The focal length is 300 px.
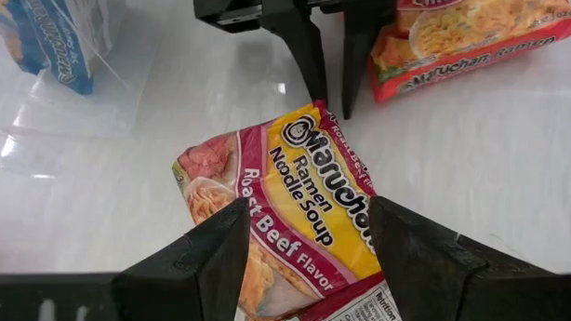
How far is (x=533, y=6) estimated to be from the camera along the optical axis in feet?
0.634

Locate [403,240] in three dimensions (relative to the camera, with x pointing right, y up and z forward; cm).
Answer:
(3.2, -2.2, 8.1)

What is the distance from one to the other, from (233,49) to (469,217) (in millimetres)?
220

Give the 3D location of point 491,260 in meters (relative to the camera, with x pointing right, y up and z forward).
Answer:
(0.042, -0.021, 0.062)

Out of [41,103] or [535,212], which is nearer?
[535,212]

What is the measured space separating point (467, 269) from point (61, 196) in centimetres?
27.4

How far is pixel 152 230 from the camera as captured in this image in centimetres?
21.3

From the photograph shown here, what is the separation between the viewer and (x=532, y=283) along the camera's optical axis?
0.045 metres

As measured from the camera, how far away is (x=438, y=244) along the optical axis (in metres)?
0.069

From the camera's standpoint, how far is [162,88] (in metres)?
0.256

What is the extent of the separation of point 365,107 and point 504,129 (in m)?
0.095

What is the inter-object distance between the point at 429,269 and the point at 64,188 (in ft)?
0.873

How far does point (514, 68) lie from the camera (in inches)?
8.70

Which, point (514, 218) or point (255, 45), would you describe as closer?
point (514, 218)

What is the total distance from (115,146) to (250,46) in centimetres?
14.0

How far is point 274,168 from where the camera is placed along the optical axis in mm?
175

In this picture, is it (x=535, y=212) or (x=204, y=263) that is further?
(x=535, y=212)

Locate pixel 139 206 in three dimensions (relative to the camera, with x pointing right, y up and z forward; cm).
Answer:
(-10.9, -3.4, 22.1)

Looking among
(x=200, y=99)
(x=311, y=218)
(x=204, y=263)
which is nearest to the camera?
(x=204, y=263)

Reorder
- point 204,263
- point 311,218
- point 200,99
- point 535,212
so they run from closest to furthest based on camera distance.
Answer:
point 204,263
point 311,218
point 535,212
point 200,99

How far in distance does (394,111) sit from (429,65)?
39 millimetres

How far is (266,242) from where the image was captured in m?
0.160

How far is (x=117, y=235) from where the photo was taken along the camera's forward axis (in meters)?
0.215
